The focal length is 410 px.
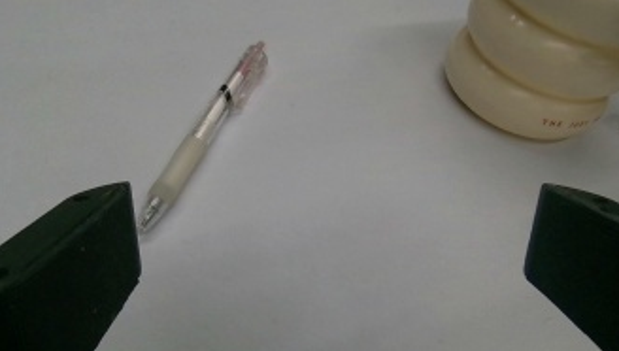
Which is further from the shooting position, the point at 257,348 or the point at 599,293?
the point at 257,348

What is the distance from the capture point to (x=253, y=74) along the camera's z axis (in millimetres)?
248

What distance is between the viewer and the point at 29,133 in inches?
7.77

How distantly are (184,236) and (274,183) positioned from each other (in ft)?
0.167

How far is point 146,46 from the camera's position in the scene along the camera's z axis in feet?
0.834

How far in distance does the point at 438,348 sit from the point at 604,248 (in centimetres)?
10.4

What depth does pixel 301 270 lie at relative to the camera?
0.175 m

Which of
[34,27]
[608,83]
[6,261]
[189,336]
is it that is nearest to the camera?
[6,261]

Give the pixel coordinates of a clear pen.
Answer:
(206, 131)

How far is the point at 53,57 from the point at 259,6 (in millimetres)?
141

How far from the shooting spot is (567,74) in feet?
0.708

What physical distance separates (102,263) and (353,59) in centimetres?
23.6

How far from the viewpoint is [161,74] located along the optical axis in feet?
0.788

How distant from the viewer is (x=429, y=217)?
0.675 feet

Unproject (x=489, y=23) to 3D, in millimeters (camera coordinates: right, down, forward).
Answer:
(100, -84, 231)

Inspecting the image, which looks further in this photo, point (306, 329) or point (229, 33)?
point (229, 33)

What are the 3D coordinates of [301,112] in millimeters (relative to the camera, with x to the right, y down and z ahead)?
(-5, -36, 239)

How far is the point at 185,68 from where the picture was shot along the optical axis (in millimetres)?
246
